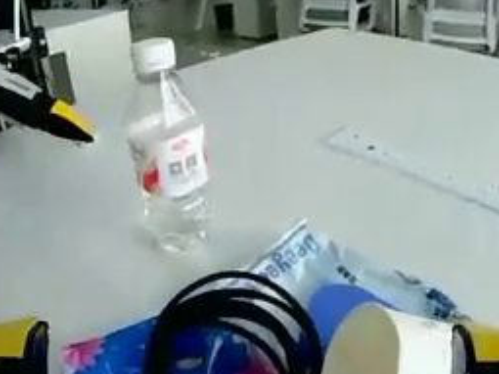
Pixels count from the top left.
Determine if the bottle sits right or left of the white paper cup in the picture.
(A) right
(B) left
(B) left
Does the bottle have a width smaller than 0.099 m?
(A) No
(B) Yes
(B) Yes
Is the white paper cup positioned nearer to the camera than the bottle, or farther away from it? Choose closer or farther.
(A) closer
(B) farther
(A) closer
Considering only the image's vertical axis, to reach the bottle, which way does the white paper cup need to move?
(A) down
(B) up
(B) up
